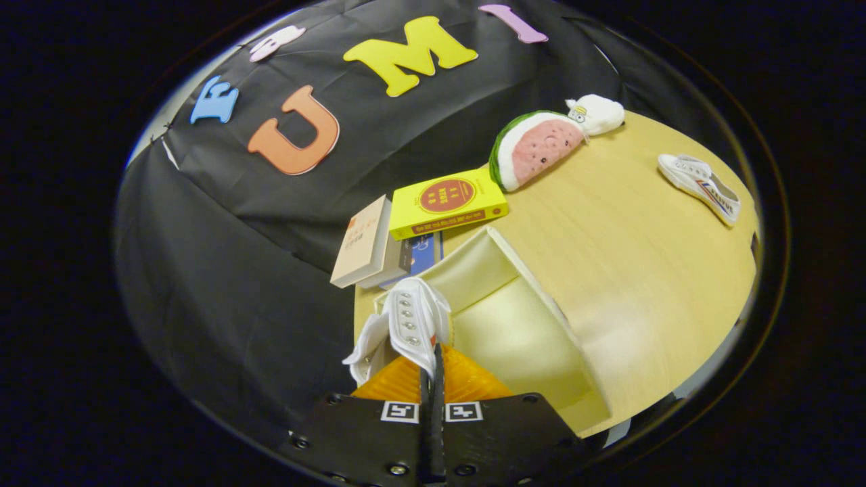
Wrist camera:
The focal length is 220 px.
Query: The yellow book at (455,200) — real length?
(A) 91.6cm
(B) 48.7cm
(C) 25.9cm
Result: C
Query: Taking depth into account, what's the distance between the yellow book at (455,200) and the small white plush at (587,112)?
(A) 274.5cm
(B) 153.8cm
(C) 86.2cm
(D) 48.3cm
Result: D
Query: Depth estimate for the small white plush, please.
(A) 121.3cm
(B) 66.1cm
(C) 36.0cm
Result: C
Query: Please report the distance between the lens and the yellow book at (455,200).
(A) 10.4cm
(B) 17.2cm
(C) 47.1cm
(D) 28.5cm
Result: C
